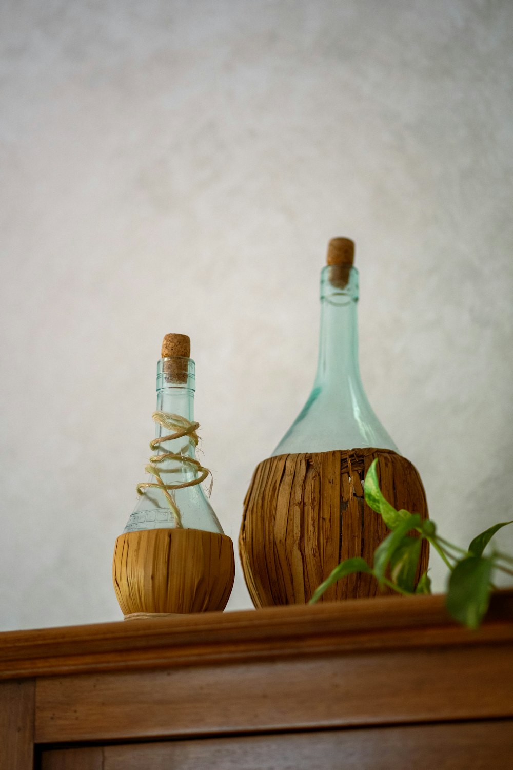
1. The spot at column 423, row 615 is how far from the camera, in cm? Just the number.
70.2
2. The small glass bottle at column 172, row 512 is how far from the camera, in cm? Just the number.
90.1
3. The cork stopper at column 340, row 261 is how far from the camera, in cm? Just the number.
94.0
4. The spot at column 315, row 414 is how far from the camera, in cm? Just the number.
93.7
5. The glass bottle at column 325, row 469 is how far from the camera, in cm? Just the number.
88.4
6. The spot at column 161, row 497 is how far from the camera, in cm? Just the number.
91.2
